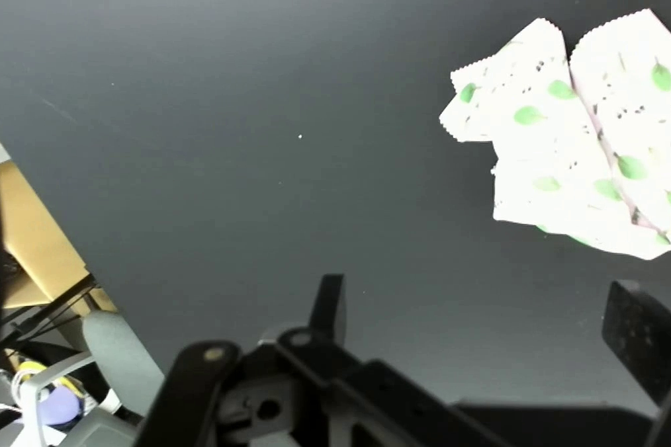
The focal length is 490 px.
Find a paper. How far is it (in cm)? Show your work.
Position in the image: (606, 125)
Opposite edges: (529, 25), (670, 249)
Size in the image = sqrt((670 - 529)^2 + (249 - 25)^2) = 265 px
True size ≈ 15.6 cm
Distance = focal length * true size / size in the image = 490 * 15.6 / 265 = 28.8 cm
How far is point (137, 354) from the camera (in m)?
1.313
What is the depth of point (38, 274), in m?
1.180
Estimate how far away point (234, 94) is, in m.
0.395
